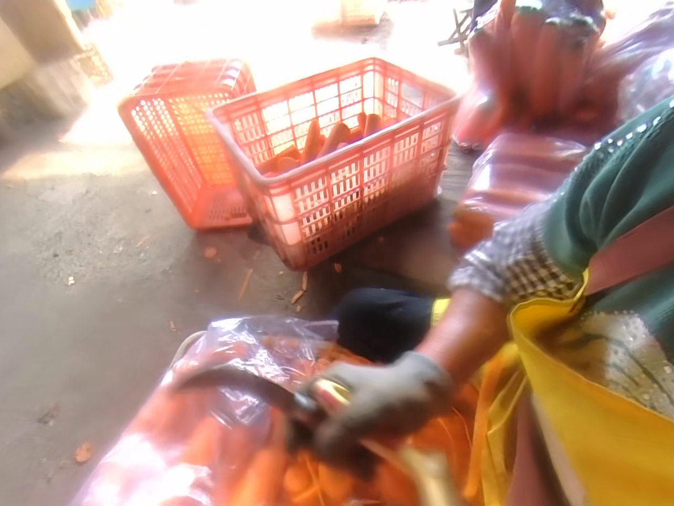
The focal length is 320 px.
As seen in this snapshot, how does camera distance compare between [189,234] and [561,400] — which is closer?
[561,400]

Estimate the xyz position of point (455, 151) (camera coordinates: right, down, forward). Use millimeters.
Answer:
(375, -322, 1008)

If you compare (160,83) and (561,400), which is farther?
(160,83)

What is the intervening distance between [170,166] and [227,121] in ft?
1.503

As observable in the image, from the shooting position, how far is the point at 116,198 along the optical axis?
132.3 cm

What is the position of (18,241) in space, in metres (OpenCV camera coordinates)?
(-1.264, -0.047, 1.259)

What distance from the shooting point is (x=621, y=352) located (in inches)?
7.84

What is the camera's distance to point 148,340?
0.942 meters

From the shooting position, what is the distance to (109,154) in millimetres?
1534

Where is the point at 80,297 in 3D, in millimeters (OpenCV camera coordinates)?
(-832, 144, 1028)

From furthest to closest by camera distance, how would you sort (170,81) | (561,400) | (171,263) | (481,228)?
(171,263)
(170,81)
(481,228)
(561,400)

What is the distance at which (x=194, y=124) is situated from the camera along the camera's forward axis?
1.085 metres

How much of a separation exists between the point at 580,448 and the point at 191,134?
1.269 m

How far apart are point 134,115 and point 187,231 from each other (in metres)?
0.409

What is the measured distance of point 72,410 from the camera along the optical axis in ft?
2.689

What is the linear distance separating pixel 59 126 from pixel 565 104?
6.680ft

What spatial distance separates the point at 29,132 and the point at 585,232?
7.070 feet

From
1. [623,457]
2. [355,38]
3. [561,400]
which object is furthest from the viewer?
[355,38]

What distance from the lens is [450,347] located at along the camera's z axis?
29.1cm

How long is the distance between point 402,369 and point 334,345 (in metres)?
0.315

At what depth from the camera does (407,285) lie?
114.7cm

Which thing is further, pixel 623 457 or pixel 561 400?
pixel 561 400

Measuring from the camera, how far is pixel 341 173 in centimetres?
63.2
